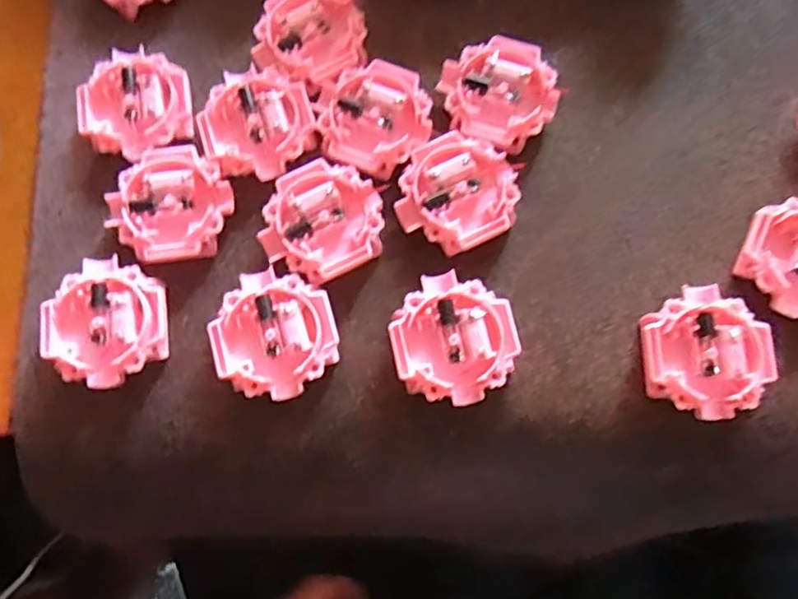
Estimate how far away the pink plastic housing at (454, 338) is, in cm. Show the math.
Opposite edges: (454, 270), (454, 406)
Actual size ≈ 5.9 cm
Apparent size = 406 − 270 = 136 px
Focal length ≈ 590 px
Distance = focal length × actual size ÷ apparent size = 590 × 5.9 ÷ 136 = 25.6 cm
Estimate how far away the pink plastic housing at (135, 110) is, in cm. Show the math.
Opposite edges: (76, 105), (192, 105)
Actual size ≈ 5.7 cm
Apparent size = 192 − 76 = 116 px
Distance = focal length × actual size ÷ apparent size = 590 × 5.7 ÷ 116 = 29.0 cm
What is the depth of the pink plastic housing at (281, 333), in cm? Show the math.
Opposite edges: (272, 268), (272, 401)
Actual size ≈ 5.8 cm
Apparent size = 401 − 268 = 133 px
Distance = focal length × actual size ÷ apparent size = 590 × 5.8 ÷ 133 = 25.7 cm
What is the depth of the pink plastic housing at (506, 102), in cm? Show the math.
Opposite edges: (442, 64), (555, 114)
Actual size ≈ 5.9 cm
Apparent size = √((555 − 442)² + (114 − 64)²) = 124 px
Distance = focal length × actual size ÷ apparent size = 590 × 5.9 ÷ 124 = 28.1 cm
